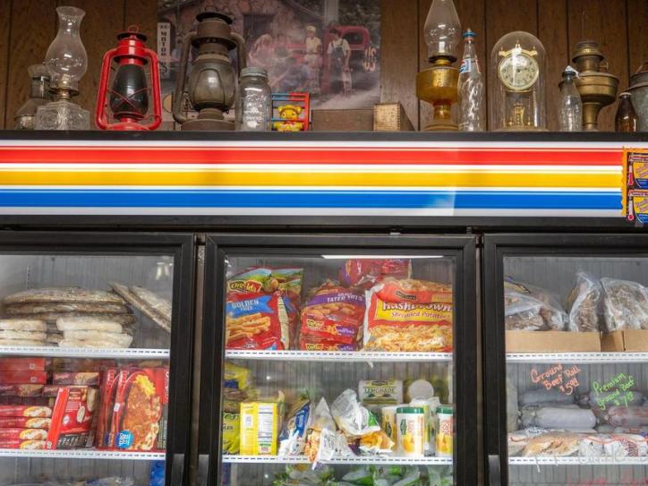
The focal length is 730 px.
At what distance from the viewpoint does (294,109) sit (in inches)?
109

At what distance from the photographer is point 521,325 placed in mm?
2600

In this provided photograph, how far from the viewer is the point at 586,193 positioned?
2440 millimetres

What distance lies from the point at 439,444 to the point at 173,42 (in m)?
2.25

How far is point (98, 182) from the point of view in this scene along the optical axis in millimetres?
2519

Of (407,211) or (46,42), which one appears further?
(46,42)

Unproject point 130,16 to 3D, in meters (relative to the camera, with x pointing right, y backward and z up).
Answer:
(-0.96, -3.60, 1.12)

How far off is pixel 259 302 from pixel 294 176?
0.52 metres

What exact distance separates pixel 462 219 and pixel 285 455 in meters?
1.02

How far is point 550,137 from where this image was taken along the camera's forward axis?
246cm

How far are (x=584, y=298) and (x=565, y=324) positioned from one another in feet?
0.40

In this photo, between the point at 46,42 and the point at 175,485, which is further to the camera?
the point at 46,42

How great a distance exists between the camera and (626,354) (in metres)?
2.48

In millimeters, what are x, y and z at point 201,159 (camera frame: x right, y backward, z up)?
(-418, -2509, 286)

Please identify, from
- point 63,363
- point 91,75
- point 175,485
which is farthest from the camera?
point 91,75

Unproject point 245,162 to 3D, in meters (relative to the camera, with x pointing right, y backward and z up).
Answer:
(-0.27, -2.50, 0.28)

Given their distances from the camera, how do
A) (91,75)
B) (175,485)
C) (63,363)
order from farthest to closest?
(91,75), (63,363), (175,485)

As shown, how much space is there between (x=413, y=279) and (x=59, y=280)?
1.41m

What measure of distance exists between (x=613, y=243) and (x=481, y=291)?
0.47 metres

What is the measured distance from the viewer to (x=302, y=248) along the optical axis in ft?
8.11

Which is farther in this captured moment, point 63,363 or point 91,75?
point 91,75

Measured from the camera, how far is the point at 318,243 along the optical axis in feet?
8.06

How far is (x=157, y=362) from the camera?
9.46 ft
